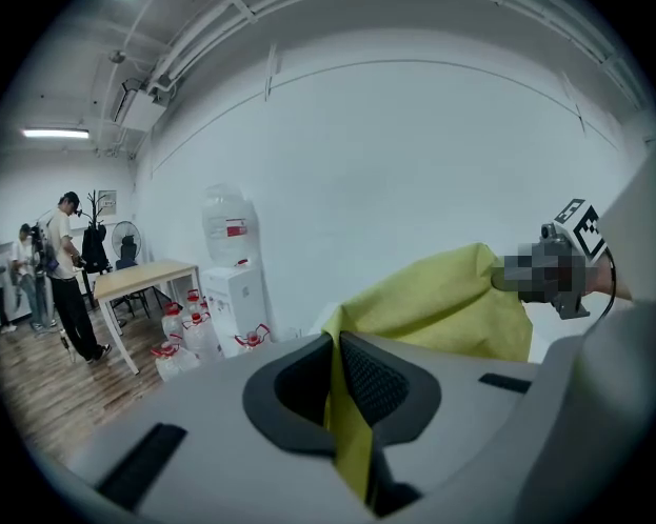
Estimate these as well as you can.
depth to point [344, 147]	0.722 meters
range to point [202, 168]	1.099 meters
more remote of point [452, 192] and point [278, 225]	Point [278, 225]
